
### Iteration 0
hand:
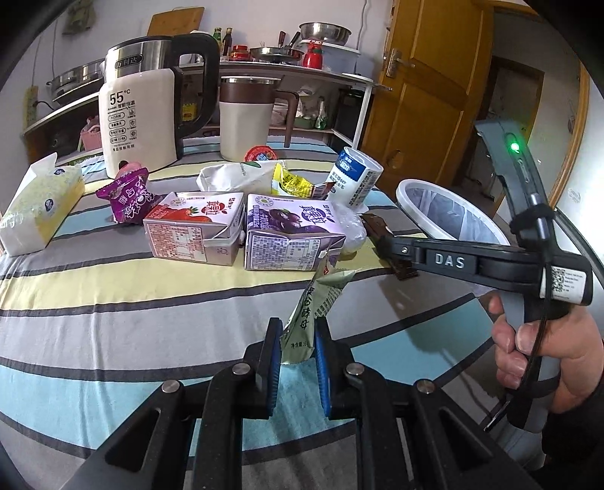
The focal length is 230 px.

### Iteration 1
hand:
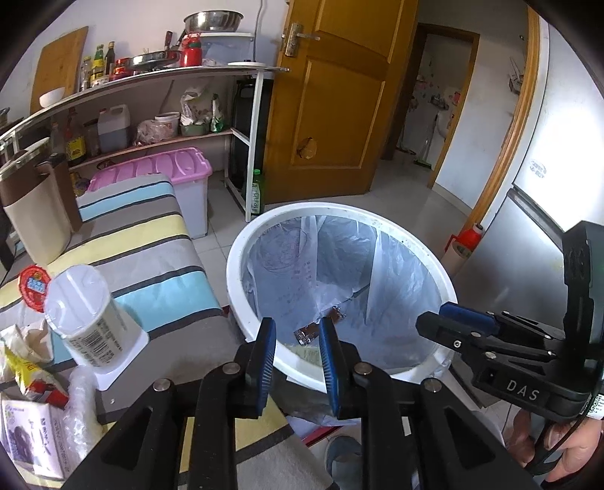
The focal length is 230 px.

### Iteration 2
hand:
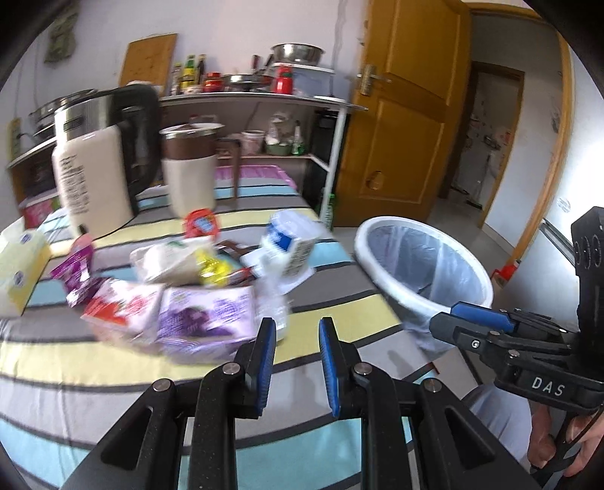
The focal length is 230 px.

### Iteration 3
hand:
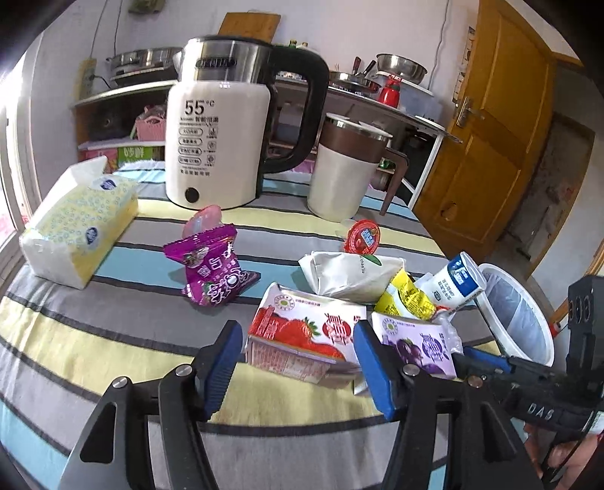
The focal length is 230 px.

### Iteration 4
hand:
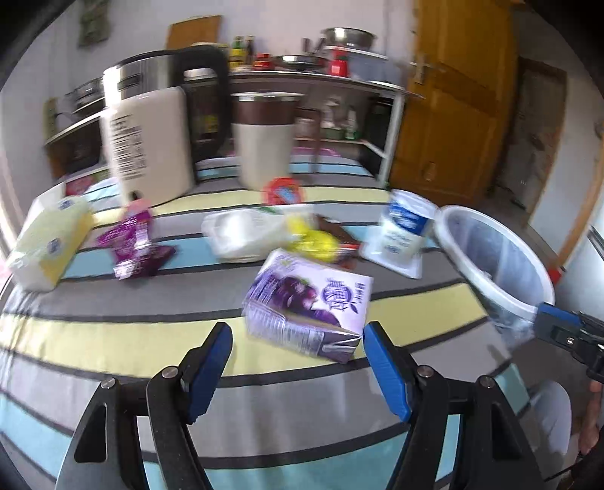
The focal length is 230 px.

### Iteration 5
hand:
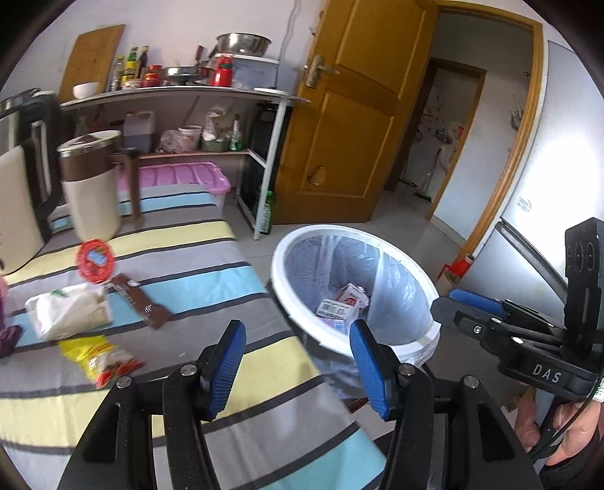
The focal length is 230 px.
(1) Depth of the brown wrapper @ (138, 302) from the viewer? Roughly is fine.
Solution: about 7 inches
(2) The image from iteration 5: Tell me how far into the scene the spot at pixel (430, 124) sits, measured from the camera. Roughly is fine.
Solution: about 97 inches
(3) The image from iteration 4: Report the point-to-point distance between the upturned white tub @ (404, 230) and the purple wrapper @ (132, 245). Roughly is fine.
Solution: about 9 inches
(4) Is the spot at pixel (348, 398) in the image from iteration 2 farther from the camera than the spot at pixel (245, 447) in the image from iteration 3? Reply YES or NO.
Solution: NO
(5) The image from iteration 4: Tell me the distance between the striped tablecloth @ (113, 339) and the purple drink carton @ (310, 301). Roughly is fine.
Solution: about 6 inches
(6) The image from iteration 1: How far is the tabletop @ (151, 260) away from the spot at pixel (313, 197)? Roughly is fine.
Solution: about 50 inches
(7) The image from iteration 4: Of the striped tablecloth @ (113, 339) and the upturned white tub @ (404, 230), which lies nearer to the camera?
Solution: the striped tablecloth
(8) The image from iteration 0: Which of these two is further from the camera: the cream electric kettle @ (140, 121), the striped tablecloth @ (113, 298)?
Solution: the cream electric kettle
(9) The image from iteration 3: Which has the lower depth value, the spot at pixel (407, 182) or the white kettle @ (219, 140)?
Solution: the white kettle @ (219, 140)
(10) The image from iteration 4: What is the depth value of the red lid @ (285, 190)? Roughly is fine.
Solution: about 10 inches
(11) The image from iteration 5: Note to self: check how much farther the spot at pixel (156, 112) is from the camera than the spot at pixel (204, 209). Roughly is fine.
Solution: about 19 inches
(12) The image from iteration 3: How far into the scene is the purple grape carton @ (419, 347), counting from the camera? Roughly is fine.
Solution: about 6 inches
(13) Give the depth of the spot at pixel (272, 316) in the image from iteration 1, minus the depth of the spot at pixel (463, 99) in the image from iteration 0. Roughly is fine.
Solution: -24 inches
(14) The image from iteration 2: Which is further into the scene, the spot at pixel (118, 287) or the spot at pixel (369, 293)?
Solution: the spot at pixel (369, 293)
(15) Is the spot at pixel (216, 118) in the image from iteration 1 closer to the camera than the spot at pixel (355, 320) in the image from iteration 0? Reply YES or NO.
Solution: NO
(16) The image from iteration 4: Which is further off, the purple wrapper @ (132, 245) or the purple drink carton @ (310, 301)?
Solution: the purple wrapper
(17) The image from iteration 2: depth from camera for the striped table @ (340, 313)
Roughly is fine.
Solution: about 9 inches
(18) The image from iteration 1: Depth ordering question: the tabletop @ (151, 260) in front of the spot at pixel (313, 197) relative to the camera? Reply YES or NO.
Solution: YES
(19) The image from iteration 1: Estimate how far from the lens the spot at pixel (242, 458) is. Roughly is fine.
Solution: about 4 inches
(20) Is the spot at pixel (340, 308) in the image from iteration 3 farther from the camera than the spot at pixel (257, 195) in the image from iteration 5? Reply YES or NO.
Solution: NO
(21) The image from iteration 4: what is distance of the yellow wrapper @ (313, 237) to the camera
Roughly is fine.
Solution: about 7 inches
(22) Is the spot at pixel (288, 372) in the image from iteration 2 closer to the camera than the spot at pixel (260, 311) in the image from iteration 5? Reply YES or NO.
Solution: YES
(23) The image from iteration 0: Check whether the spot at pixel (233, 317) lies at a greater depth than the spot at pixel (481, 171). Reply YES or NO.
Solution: NO
